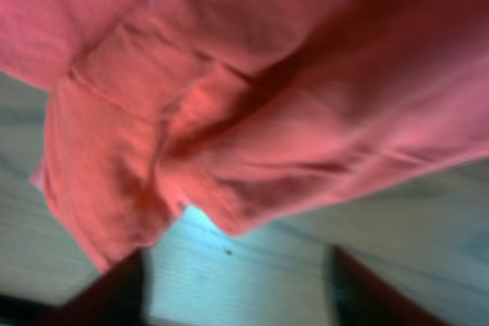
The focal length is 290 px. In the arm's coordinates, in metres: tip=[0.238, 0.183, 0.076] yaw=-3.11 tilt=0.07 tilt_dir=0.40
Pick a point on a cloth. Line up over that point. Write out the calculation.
Cloth: pixel (251, 109)
Where the gripper would land: (244, 164)
Offset right in the picture ≈ 0.002 m
Offset up in the picture ≈ 0.029 m
Picture right, in the arm's axes = (cos(yaw), sin(yaw)) = (cos(-3.11), sin(-3.11)) = (-1.000, -0.032)
Picture up, in the arm's axes = (-sin(yaw), cos(yaw)) = (0.032, -1.000)
Move = offset right × picture right + offset up × picture up = 0.002 × (-1.000, -0.032) + 0.029 × (0.032, -1.000) = (-0.001, -0.029) m
Target = tip + move = (0.238, 0.183) + (-0.001, -0.029) = (0.237, 0.154) m
Length of the move = √((-0.001)² + (-0.029)²) = 0.029 m
Lined up to begin with (within 0.02 m)? 0.029 ≥ 0.02, so no
